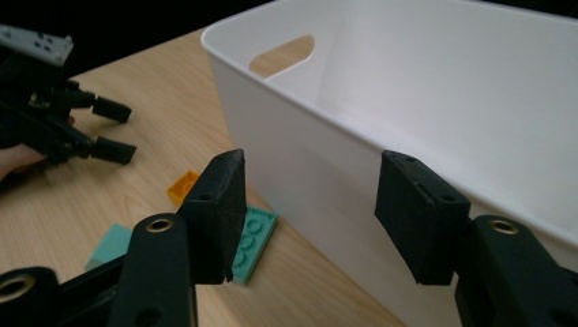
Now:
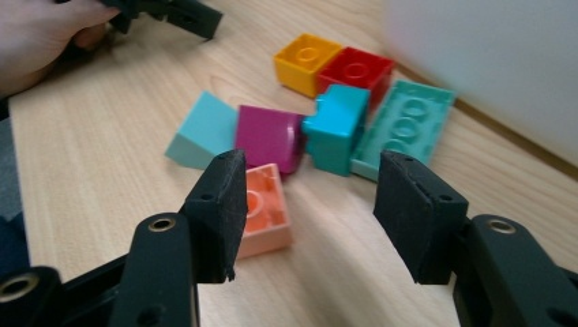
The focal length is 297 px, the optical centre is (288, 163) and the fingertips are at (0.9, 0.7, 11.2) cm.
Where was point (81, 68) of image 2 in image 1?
[15, 190]
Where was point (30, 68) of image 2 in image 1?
out of view
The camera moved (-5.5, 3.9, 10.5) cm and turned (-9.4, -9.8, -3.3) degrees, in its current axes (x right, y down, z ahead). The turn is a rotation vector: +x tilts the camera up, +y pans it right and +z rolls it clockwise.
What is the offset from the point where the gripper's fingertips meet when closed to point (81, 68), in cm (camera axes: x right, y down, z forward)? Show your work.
Same point in image 1: (15, 190)
Lens distortion: small
With the camera's turn undone = (15, 190) rotated by (9.4, 9.8, 3.3) degrees = (96, 128)
Parallax in y = 128 − 68 = 60 px
Pixels from centre = 128 − 163 = -35 px
Depth = (focal length × move down − pixels from centre × move ahead) / parallax = (297 × 3.9 − (-35) × 10.5) / 60 = (1158.3 − (-367.5)) / 60 = 1525.8 / 60 = 25.4 cm
Right of the camera ≈ -17.9 cm
Down from the camera ≈ -8.2 cm
From the fingertips = (right, down, depth) − fingertips = (-17.9, -8.2, 25.4) − (0.9, 0.7, 11.2) = (-18.8, -8.9, 14.2) cm
Is that point where the fingertips would close? no
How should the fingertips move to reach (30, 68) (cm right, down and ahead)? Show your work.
Same point in image 1: out of view, so can't triangulate
Depth ≈ 22.6 cm
Right of the camera ≈ -19.8 cm
Down from the camera ≈ -7.3 cm
From the fingertips = (right, down, depth) − fingertips = (-19.8, -7.3, 22.6) − (0.9, 0.7, 11.2) = (-20.7, -8.0, 11.4) cm
Is that point where the fingertips would close? no
